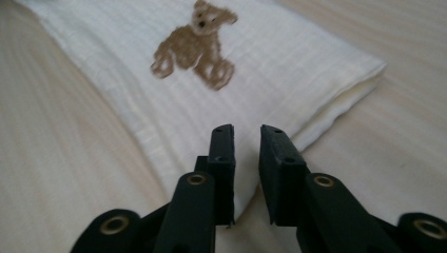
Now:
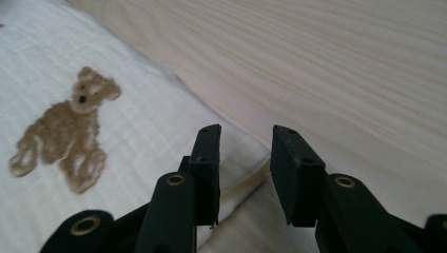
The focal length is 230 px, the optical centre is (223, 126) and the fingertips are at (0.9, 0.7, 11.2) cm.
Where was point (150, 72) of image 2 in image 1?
[265, 1]
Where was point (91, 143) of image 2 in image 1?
[216, 57]
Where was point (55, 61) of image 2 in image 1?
out of view
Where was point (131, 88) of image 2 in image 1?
[247, 14]
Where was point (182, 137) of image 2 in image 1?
[302, 49]
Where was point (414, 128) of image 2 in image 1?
out of view
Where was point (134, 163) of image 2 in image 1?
[260, 70]
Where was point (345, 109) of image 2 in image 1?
out of view
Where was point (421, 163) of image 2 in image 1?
out of view
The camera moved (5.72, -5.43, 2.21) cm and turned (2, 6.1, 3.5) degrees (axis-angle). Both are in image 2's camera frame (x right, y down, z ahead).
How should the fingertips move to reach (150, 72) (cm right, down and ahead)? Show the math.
Match in image 1: (265, 1)
Lens distortion: small
Without the rotation = (265, 1) rotated by (-2, -6.1, -3.5) degrees = (232, 11)
Parallax in x = 232 - 150 = 82 px
Pixels from centre = 232 - 223 = 9 px
Depth = (focal length · move right - pixels from centre · move ahead) / parallax = (230 · 5.72 - 9 · 2.21) / 82 = (1315.6 - 19.89) / 82 = 1295.71 / 82 = 15.8 cm
Right of the camera = (x - centre x) · depth / focal length = (150 - 223) · 15.8 / 230 = -5.0 cm
Down from the camera = (y - centre y) · depth / focal length = (72 - 126) · 15.8 / 230 = -3.7 cm
From the fingertips = (right, down, depth) - fingertips = (-5.0, -3.7, 15.8) - (0.9, 0.7, 11.2) = (-5.9, -4.4, 4.6) cm
Is that point where the fingertips would close? no
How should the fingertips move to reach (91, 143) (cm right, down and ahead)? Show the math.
Match in image 1: (216, 57)
Lens distortion: small
Without the rotation = (216, 57) rotated by (-2, -6.1, -3.5) degrees = (188, 66)
Parallax in x = 188 - 91 = 97 px
Pixels from centre = 188 - 223 = -35 px
Depth = (focal length · move right - pixels from centre · move ahead) / parallax = (230 · 5.72 - (-35) · 2.21) / 97 = (1315.6 - (-77.35)) / 97 = 1392.95 / 97 = 14.4 cm
Right of the camera = (x - centre x) · depth / focal length = (91 - 223) · 14.4 / 230 = -8.3 cm
Down from the camera = (y - centre y) · depth / focal length = (143 - 126) · 14.4 / 230 = 1.1 cm
From the fingertips = (right, down, depth) - fingertips = (-8.3, 1.1, 14.4) - (0.9, 0.7, 11.2) = (-9.2, 0.4, 3.2) cm
Is that point where the fingertips would close? no
